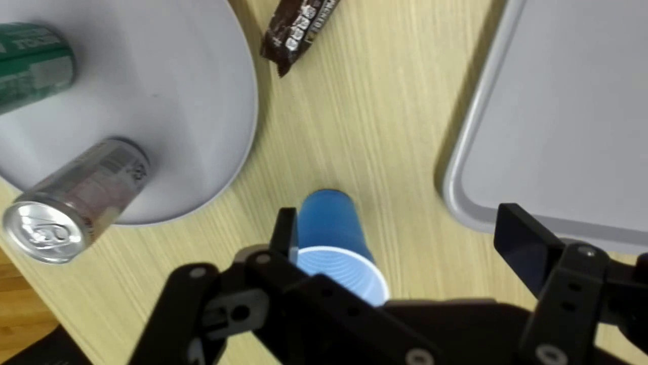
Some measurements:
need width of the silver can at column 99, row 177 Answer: 56mm, roughly.
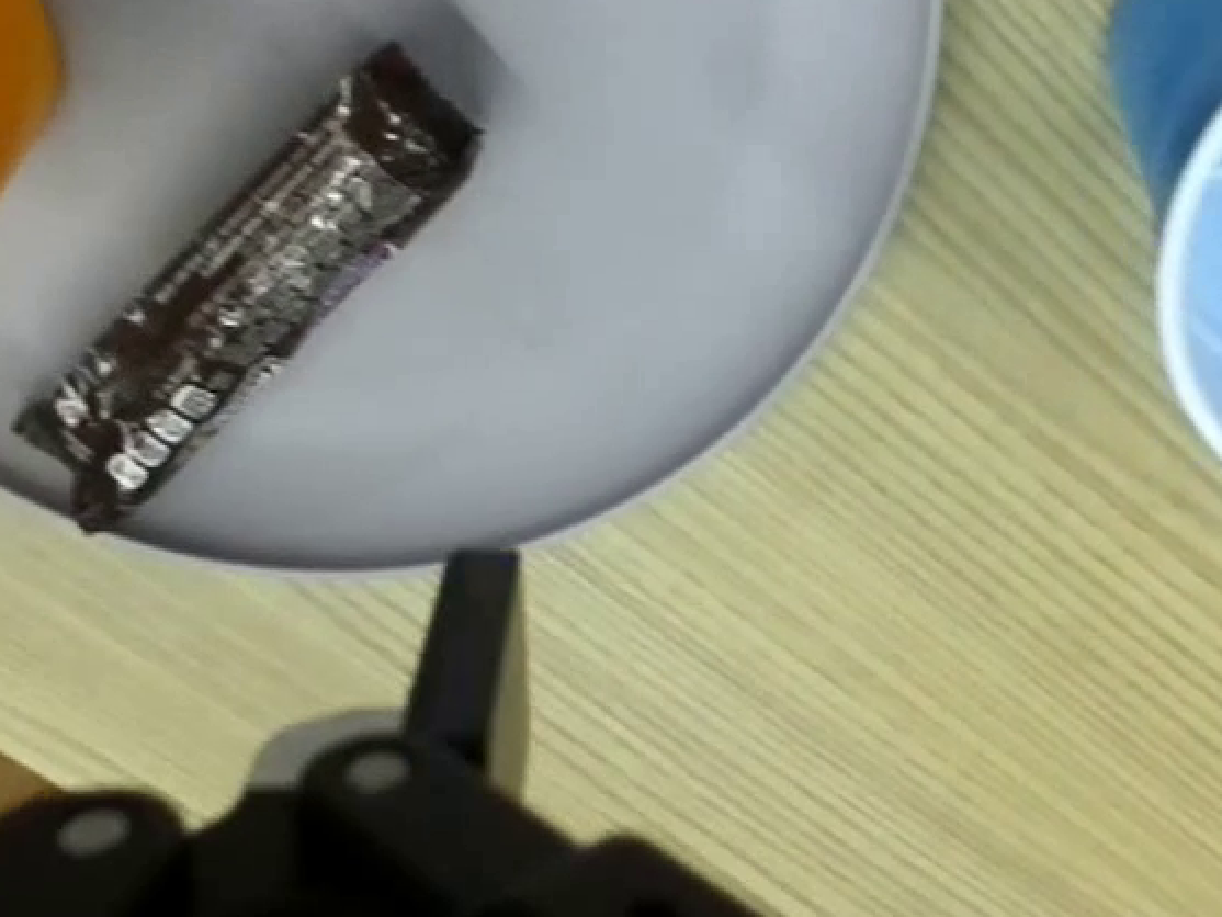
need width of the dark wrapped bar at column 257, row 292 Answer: 30mm, roughly.
